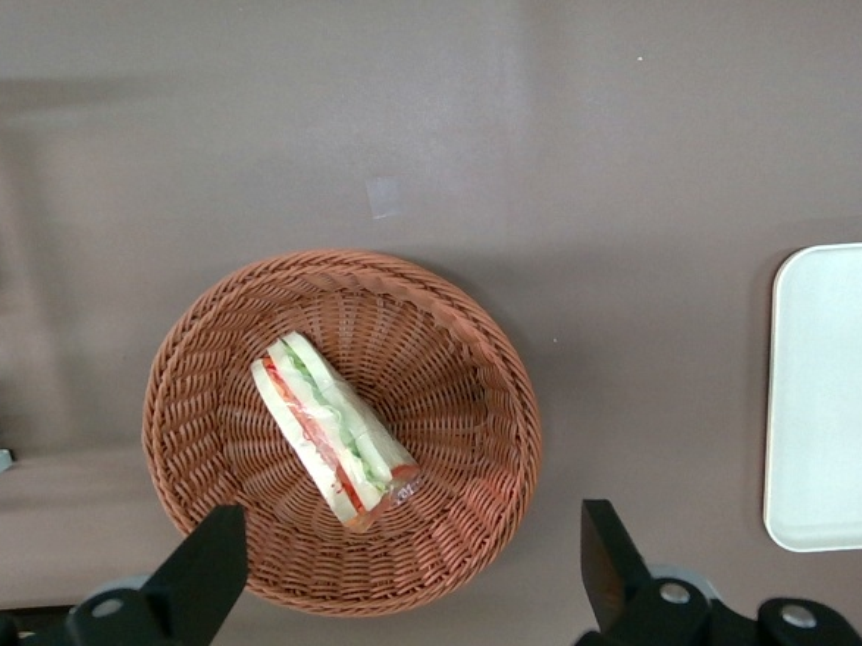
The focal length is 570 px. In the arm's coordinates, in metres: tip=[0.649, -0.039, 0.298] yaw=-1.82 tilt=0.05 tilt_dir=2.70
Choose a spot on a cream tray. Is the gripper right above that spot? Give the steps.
Cream tray: pixel (843, 397)
Where the gripper would land: (435, 304)
Offset right in the image ~ 0.331 m
Offset up in the image ~ -0.090 m
Image right, in the arm's axes = (cos(yaw), sin(yaw)) = (cos(-1.82), sin(-1.82)) = (-0.247, -0.969)
Image up, in the arm's axes = (-sin(yaw), cos(yaw)) = (0.969, -0.247)
Move = offset right * image right + offset up * image up = 0.331 * (-0.247, -0.969) + (-0.090) * (0.969, -0.247) = (-0.169, -0.299) m
New position = tip + move = (0.649, -0.039) + (-0.169, -0.299) = (0.480, -0.338) m
Distance to move = sqrt((-0.169)**2 + (-0.299)**2) = 0.343 m
Lined up (within 0.02 m)? 0.343 >= 0.02, so no
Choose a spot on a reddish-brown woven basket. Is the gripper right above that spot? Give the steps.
Reddish-brown woven basket: pixel (464, 367)
Where the gripper would land: (435, 304)
Offset right in the image ~ 0.021 m
Offset up in the image ~ -0.060 m
Image right, in the arm's axes = (cos(yaw), sin(yaw)) = (cos(-1.82), sin(-1.82)) = (-0.247, -0.969)
Image up, in the arm's axes = (-sin(yaw), cos(yaw)) = (0.969, -0.247)
Move = offset right * image right + offset up * image up = 0.021 * (-0.247, -0.969) + (-0.060) * (0.969, -0.247) = (-0.063, -0.006) m
New position = tip + move = (0.649, -0.039) + (-0.063, -0.006) = (0.586, -0.045) m
Distance to move = sqrt((-0.063)**2 + (-0.006)**2) = 0.063 m
Lined up (within 0.02 m)? 0.063 >= 0.02, so no
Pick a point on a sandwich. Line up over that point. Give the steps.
Sandwich: pixel (332, 433)
Where the gripper would land: (435, 304)
Offset right in the image ~ -0.069 m
Offset up in the image ~ -0.082 m
Image right, in the arm's axes = (cos(yaw), sin(yaw)) = (cos(-1.82), sin(-1.82)) = (-0.247, -0.969)
Image up, in the arm's axes = (-sin(yaw), cos(yaw)) = (0.969, -0.247)
Move = offset right * image right + offset up * image up = -0.069 * (-0.247, -0.969) + (-0.082) * (0.969, -0.247) = (-0.062, 0.087) m
New position = tip + move = (0.649, -0.039) + (-0.062, 0.087) = (0.587, 0.048) m
Distance to move = sqrt((-0.062)**2 + 0.087**2) = 0.107 m
Lined up already (within 0.02 m)? 0.107 >= 0.02, so no
